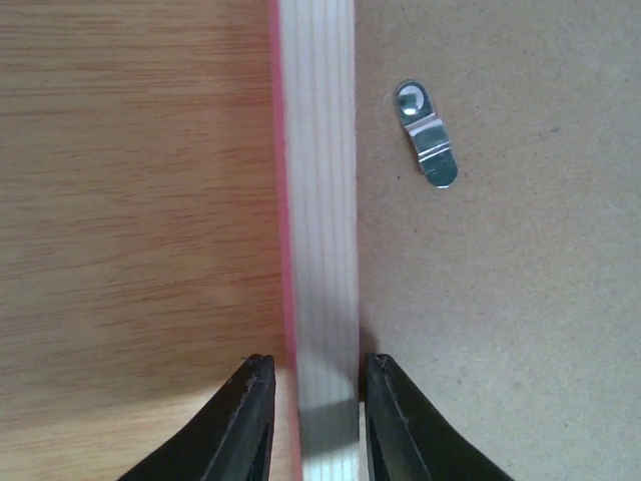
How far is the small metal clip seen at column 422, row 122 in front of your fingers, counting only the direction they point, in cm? 2.8
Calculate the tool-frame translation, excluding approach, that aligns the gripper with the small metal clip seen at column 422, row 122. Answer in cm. right 2.5, up 5.5
